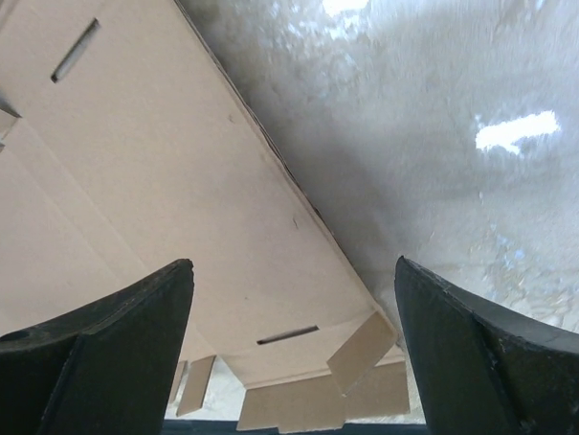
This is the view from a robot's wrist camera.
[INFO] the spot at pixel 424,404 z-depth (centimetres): 11.2
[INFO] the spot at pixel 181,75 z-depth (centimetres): 18.5
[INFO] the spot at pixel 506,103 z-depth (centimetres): 15.0
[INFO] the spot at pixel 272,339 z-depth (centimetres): 24.8
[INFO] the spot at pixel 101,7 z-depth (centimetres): 18.2
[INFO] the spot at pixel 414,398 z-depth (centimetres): 23.4
